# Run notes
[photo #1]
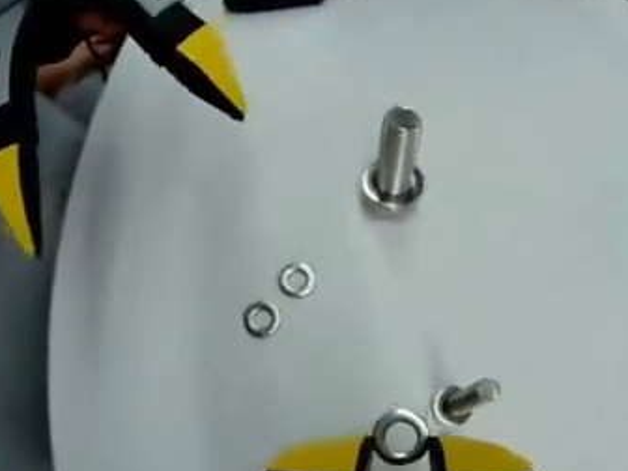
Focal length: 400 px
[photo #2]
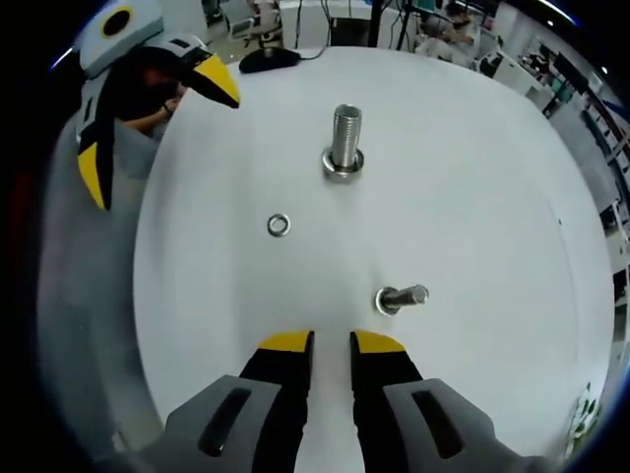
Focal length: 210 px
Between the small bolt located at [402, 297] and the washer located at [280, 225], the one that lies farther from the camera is the washer.
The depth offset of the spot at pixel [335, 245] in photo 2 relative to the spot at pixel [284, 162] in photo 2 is -0.028 m.
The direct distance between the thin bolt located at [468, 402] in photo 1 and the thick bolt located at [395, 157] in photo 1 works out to 0.120 m.
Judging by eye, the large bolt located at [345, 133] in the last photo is 0.130 m from the camera.
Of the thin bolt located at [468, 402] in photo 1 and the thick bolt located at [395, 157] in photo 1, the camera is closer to the thin bolt.
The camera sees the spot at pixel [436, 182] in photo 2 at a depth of 0.180 m.
